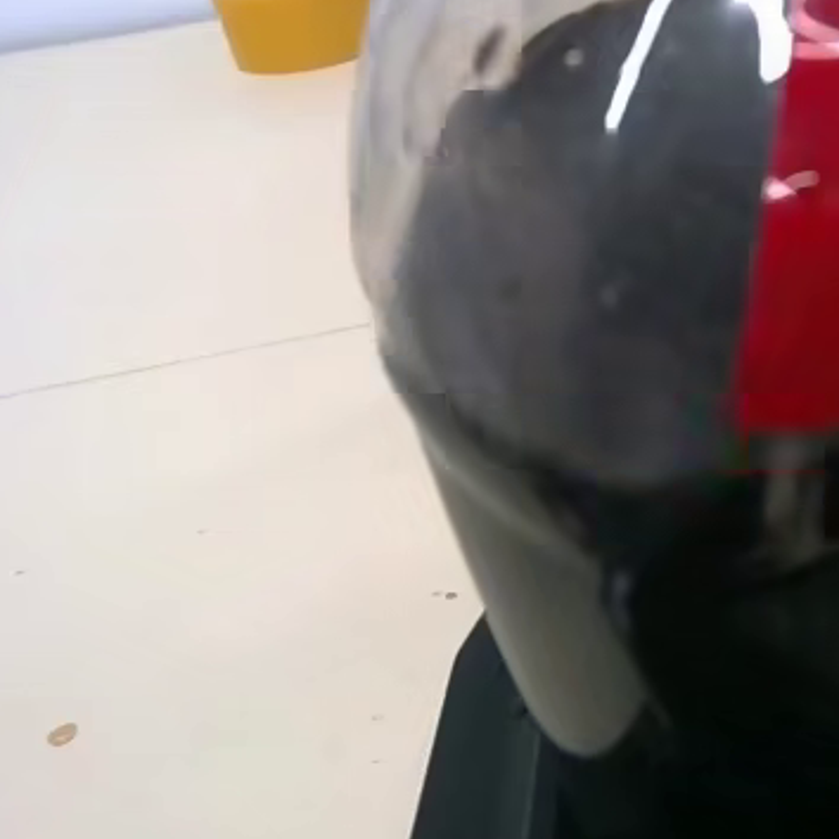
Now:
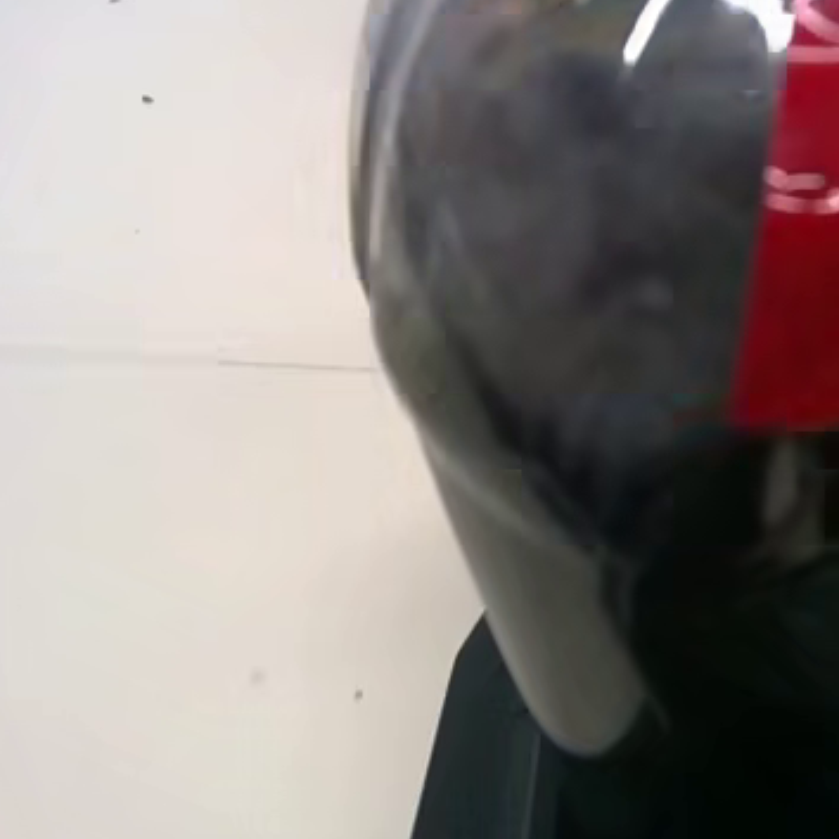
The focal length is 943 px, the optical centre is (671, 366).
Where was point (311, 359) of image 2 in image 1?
out of view
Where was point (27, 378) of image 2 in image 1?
out of view
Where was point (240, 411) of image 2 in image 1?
out of view
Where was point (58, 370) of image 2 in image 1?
out of view
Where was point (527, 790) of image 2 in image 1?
on the gripper
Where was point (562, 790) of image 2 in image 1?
on the gripper
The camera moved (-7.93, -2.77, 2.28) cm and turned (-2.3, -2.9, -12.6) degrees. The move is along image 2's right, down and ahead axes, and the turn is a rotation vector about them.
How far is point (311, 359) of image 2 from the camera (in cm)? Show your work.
Same point in image 1: out of view, so can't triangulate
Depth by eye ≈ 21.2 cm
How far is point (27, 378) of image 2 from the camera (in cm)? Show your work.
Same point in image 1: out of view, so can't triangulate
Depth by eye ≈ 20.3 cm
